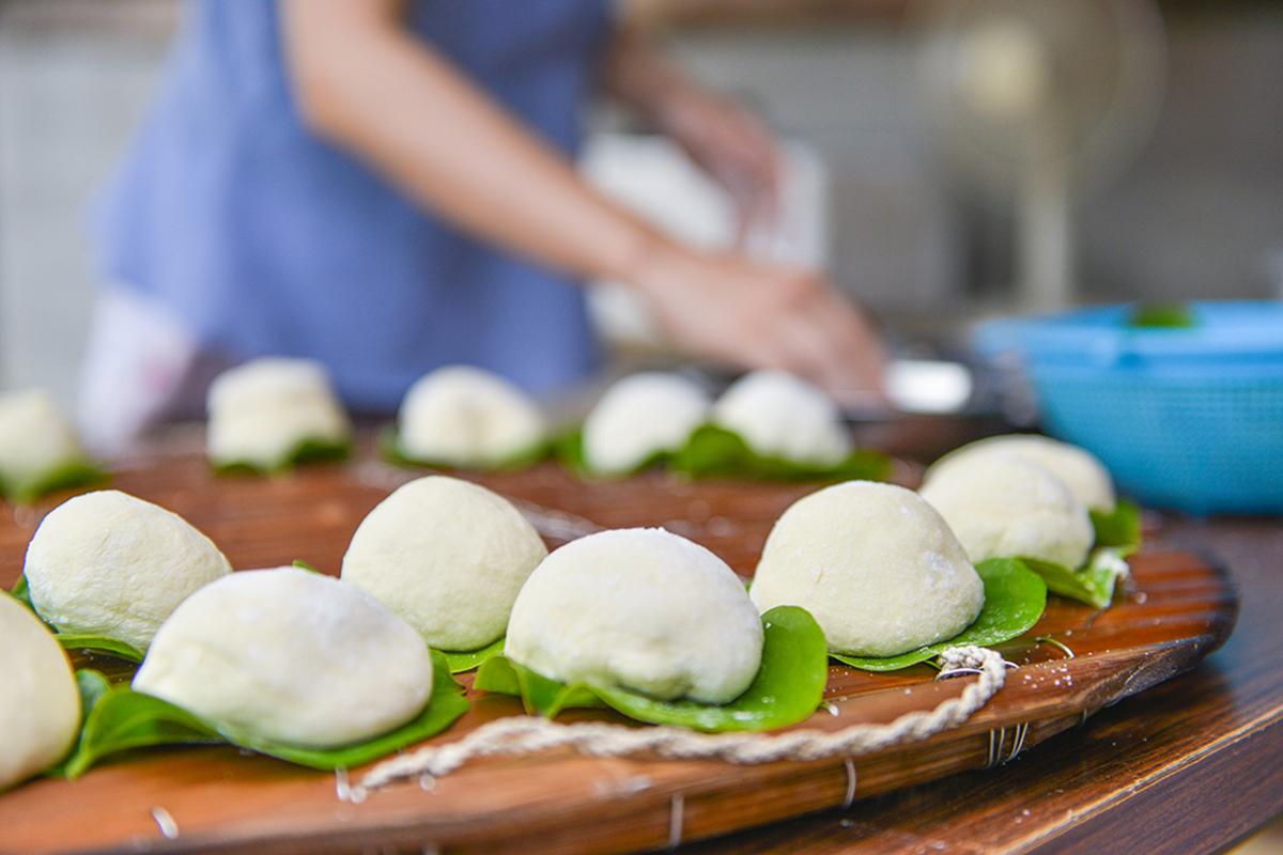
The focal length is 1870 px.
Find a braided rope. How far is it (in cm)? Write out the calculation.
Pixel: (705, 744)
Endpoints: (366, 775), (1002, 682)
Apparent span = sqrt((1002 - 366)**2 + (775 - 682)**2) = 643 px
Real span ~ 15.8 cm
Depth = focal length * real span / apparent span = 1870 * 15.8 / 643 = 46.0 cm
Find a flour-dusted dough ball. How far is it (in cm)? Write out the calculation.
Pixel: (290, 659)
Endpoints: (152, 647), (431, 674)
Apparent span = sqrt((431 - 152)**2 + (674 - 647)**2) = 280 px
Real span ~ 7.1 cm
Depth = focal length * real span / apparent span = 1870 * 7.1 / 280 = 47.4 cm
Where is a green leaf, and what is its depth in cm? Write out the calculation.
Pixel: (190, 728)
Endpoints: (82, 736), (467, 705)
Apparent span = sqrt((467 - 82)**2 + (736 - 705)**2) = 386 px
Real span ~ 9.5 cm
Depth = focal length * real span / apparent span = 1870 * 9.5 / 386 = 46.0 cm
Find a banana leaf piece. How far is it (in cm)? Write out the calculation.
Pixel: (748, 712)
Endpoints: (476, 686), (825, 673)
Apparent span = sqrt((825 - 476)**2 + (686 - 673)**2) = 349 px
Real span ~ 9.2 cm
Depth = focal length * real span / apparent span = 1870 * 9.2 / 349 = 49.3 cm
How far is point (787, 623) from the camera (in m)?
0.53
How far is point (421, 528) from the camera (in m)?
0.57
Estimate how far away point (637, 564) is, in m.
0.50
